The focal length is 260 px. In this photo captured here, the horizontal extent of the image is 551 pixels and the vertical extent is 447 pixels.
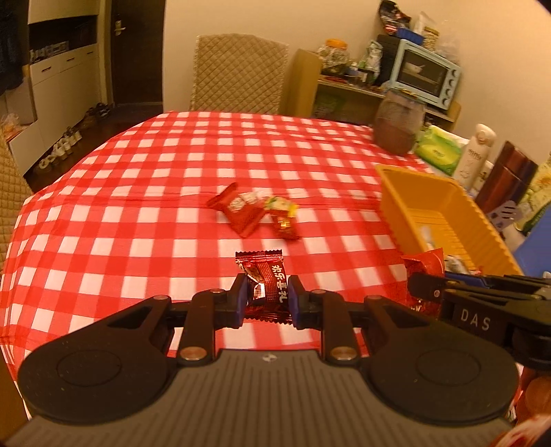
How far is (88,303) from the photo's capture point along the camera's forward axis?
0.213 m

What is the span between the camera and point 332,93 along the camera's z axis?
1.357 m

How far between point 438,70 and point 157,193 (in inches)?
58.08

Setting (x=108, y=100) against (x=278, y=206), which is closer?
(x=278, y=206)

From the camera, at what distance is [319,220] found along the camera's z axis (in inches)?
14.20

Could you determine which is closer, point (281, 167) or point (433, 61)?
point (281, 167)

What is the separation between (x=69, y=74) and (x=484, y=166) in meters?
2.943

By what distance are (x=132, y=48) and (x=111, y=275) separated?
309.4 cm

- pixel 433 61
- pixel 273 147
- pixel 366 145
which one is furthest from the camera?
pixel 433 61

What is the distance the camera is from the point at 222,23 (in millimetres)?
1039

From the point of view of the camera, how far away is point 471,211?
1.174 ft

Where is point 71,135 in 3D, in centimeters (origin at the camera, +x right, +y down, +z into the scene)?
(-183.1, -75.7, 177.5)

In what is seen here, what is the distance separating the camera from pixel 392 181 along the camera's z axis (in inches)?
15.32

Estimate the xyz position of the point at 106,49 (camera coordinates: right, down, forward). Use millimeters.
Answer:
(-1847, -1913, 2013)

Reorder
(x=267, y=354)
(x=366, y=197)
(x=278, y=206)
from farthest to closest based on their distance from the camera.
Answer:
(x=366, y=197)
(x=278, y=206)
(x=267, y=354)

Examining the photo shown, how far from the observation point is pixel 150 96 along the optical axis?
2.583 metres

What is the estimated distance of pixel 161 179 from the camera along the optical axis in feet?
1.260

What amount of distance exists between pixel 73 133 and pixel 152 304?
261.4cm

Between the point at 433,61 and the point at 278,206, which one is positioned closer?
the point at 278,206

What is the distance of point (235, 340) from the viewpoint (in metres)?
0.219

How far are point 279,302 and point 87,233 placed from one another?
28.4 centimetres

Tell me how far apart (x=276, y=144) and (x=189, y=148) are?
0.582ft

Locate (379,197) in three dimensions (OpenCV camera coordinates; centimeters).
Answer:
(19.7, -3.4, 42.6)
